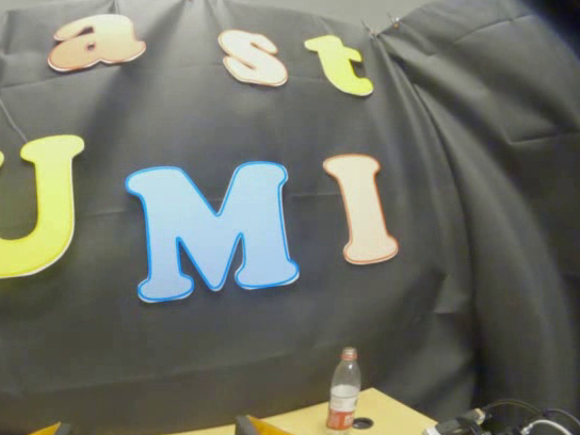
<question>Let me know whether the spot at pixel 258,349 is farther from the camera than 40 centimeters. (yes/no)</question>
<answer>Yes</answer>
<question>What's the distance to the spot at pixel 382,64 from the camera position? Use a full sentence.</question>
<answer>Along the camera's viewing axis, the spot at pixel 382,64 is 120.2 centimeters out.</answer>
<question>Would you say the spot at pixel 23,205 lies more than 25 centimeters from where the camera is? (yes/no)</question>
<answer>Yes</answer>
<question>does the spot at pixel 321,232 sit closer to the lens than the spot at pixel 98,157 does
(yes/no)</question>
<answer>No</answer>
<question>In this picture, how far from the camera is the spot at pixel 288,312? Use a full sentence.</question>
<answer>Measured from the camera, the spot at pixel 288,312 is 72.5 centimeters away.</answer>
